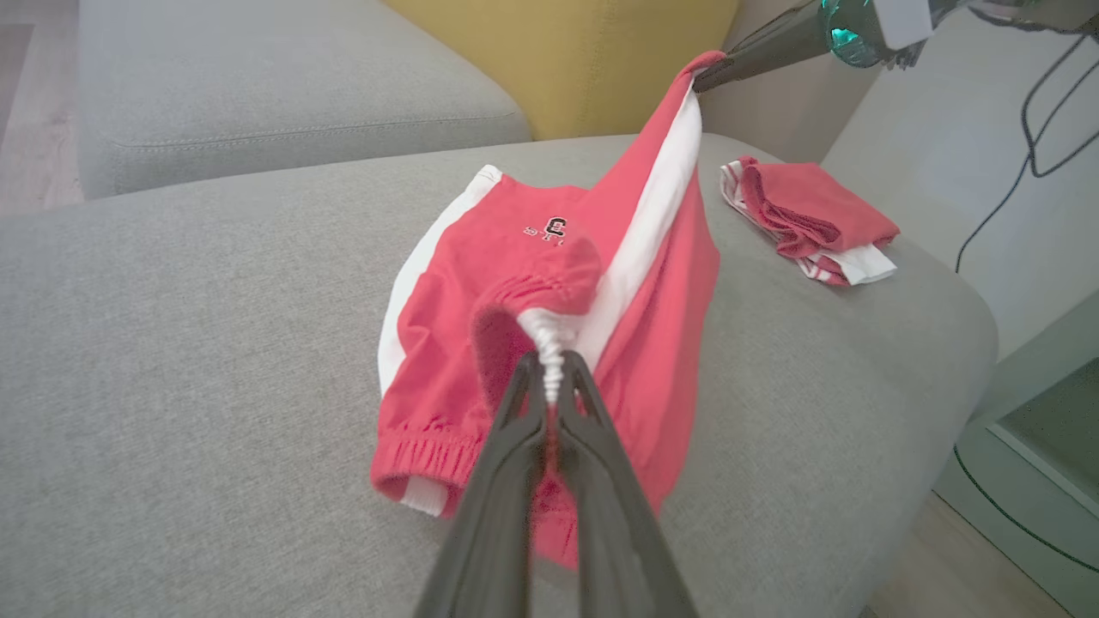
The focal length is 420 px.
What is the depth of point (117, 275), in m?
0.231
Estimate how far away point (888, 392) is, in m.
0.323
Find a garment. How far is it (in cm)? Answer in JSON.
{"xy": [829, 230], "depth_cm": 37.4}
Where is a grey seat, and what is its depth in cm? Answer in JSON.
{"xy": [196, 293], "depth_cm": 23.0}
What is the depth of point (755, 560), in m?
0.212
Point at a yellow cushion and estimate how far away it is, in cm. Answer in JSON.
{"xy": [585, 57], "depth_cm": 60.9}
